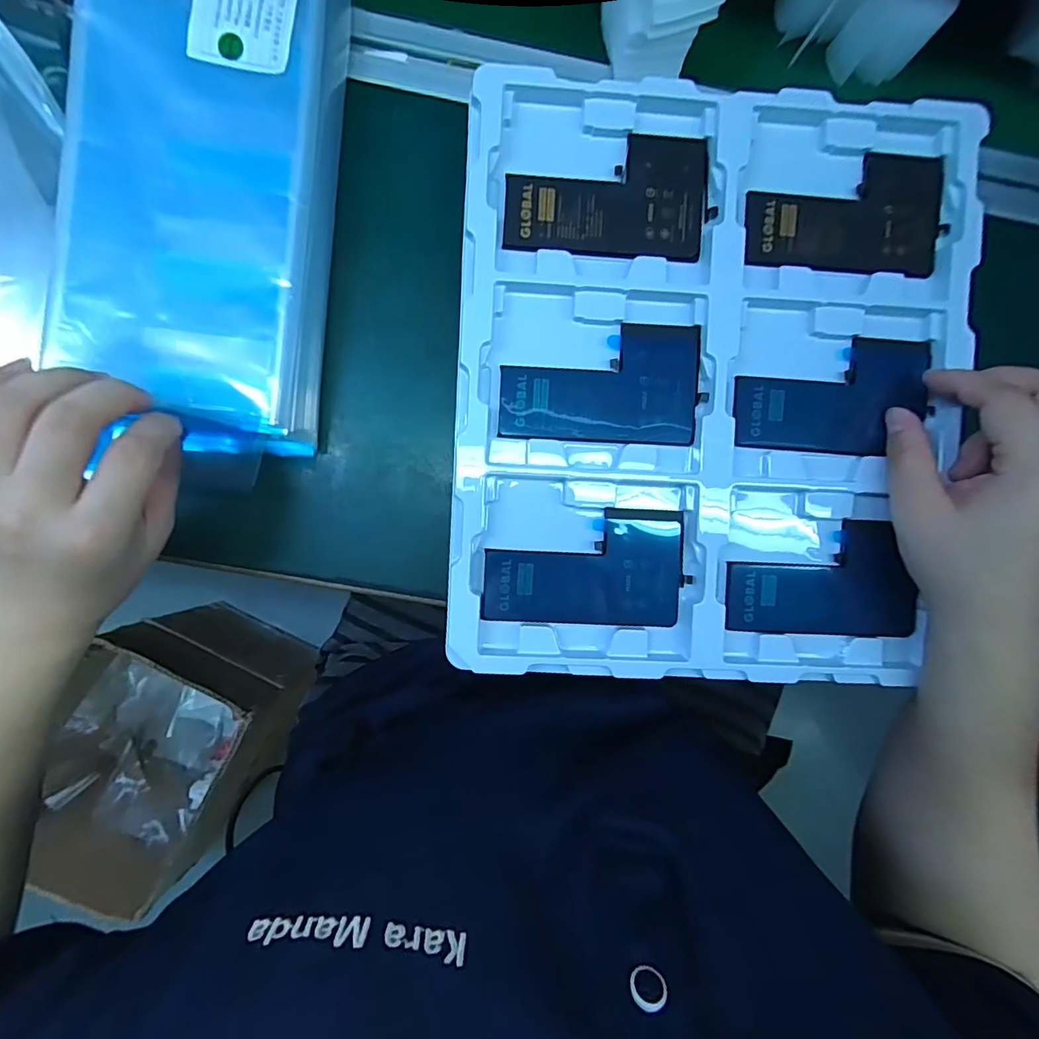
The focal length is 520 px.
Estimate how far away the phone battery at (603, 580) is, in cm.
28.8
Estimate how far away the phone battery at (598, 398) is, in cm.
28.7
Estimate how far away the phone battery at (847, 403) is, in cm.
29.4
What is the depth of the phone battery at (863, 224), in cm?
28.9
